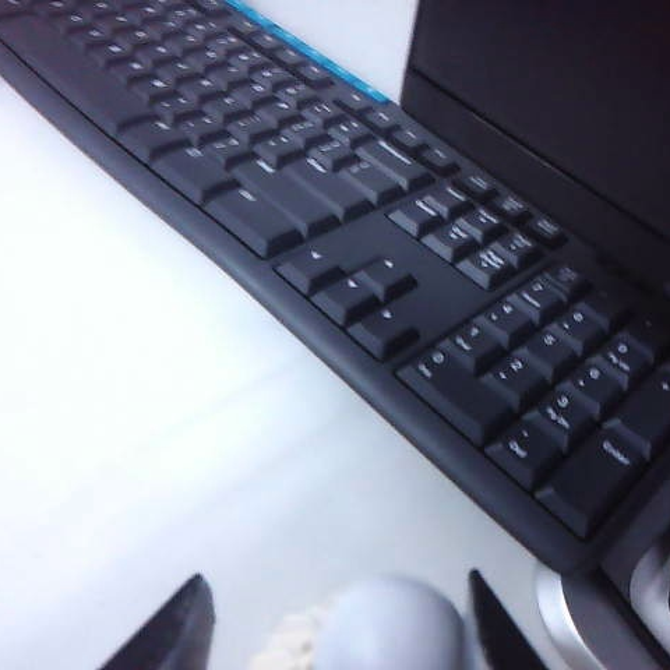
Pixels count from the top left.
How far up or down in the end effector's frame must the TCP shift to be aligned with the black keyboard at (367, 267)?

2.1 cm down

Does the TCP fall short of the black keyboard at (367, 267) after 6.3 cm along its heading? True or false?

true

